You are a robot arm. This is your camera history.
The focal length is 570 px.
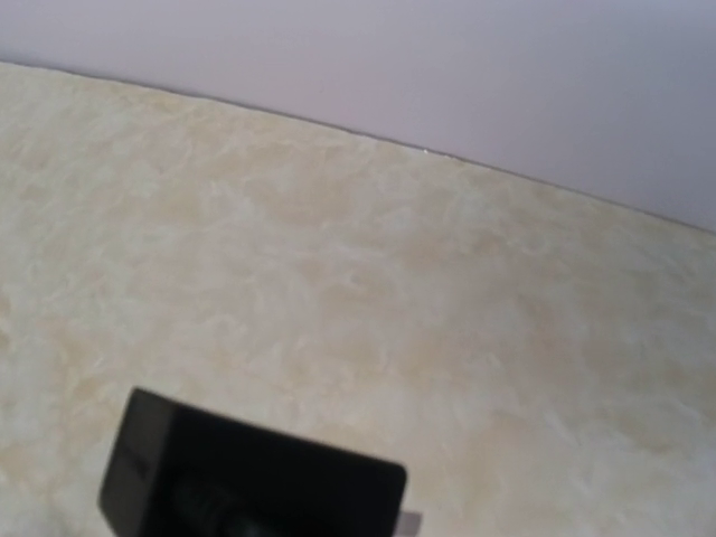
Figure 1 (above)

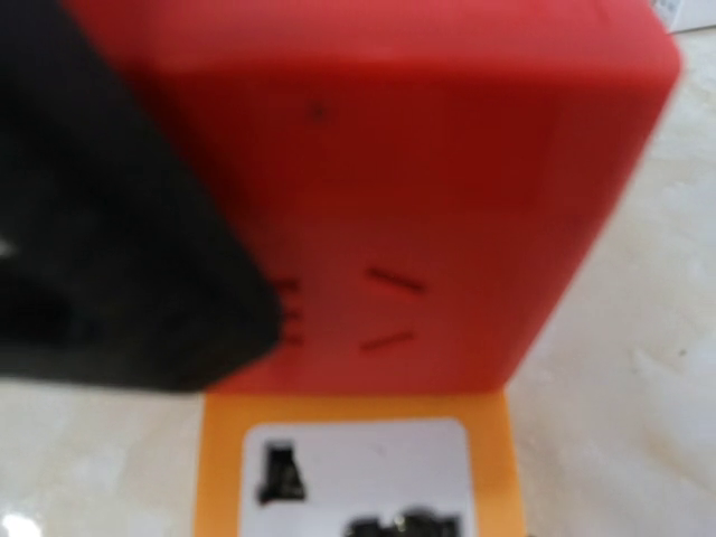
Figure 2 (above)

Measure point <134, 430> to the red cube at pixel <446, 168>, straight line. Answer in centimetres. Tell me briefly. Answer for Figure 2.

My estimate is 10.5 cm.

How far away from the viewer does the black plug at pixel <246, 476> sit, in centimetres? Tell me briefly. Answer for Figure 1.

Approximately 9.2 cm.

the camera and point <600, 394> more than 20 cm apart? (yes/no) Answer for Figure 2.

No.

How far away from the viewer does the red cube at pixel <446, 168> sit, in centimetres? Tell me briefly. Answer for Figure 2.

Its depth is about 4.6 cm.

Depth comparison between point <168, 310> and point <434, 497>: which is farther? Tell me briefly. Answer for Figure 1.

Looks like point <168, 310>.

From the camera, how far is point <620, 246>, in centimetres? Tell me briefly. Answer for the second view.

It's 14.7 cm away.

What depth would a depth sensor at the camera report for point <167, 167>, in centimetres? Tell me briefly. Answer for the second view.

Around 3.8 cm.

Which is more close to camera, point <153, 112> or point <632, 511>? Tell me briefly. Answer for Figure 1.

Point <632, 511> sits closer.

